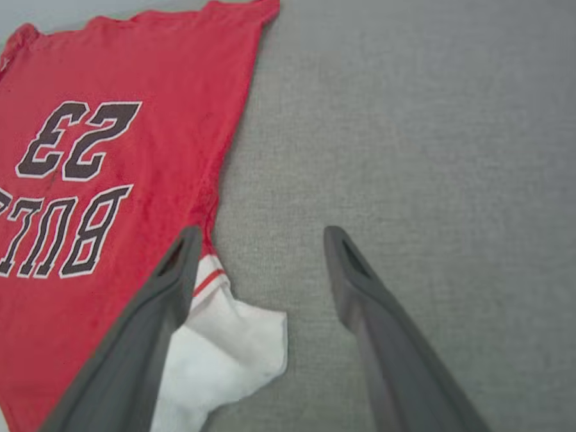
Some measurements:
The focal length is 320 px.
(1) Give me the range from the camera to the point at (x=460, y=350). I need it in cm. Format: JSON
Solution: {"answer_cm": 15.6}
(2) Guess how far the point at (x=519, y=297) is from the lens. I need it in cm. Format: JSON
Solution: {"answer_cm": 16.3}
(3) nearer the camera? the point at (x=223, y=363) or the point at (x=361, y=213)
Format: JSON
Solution: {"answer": "point at (x=223, y=363)"}
(4) What's the depth of the point at (x=363, y=290) in this frame? I need it in cm. Format: JSON
Solution: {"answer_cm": 8.2}
(5) The point at (x=363, y=290) and the point at (x=266, y=325): distance? I need it in cm. Format: JSON
Solution: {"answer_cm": 9.3}
(6) Along the viewing direction, how far away is the point at (x=307, y=205)? I need it in cm. Format: JSON
Solution: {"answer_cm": 19.3}
(7) the depth at the point at (x=266, y=325)? I need it in cm. Format: JSON
Solution: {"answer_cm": 16.1}
